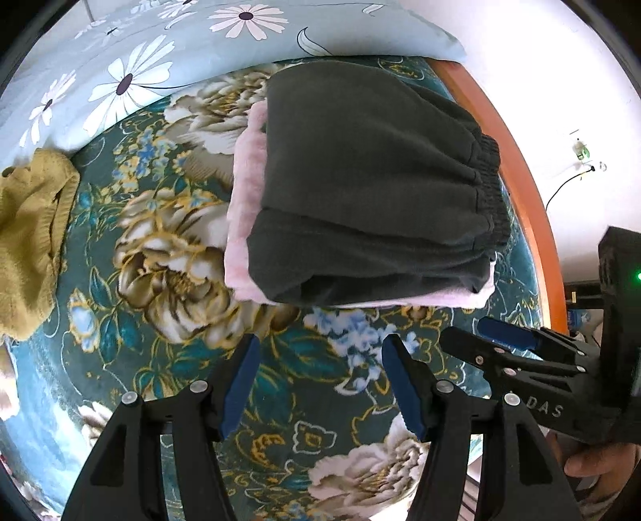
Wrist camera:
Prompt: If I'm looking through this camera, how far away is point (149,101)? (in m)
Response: 0.231

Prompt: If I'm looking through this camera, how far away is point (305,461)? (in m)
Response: 0.243

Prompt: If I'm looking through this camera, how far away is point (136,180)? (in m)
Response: 0.237

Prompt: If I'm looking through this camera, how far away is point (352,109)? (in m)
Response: 0.145

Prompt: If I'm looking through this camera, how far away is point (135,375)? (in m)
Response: 0.214

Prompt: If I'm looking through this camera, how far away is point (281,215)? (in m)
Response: 0.153

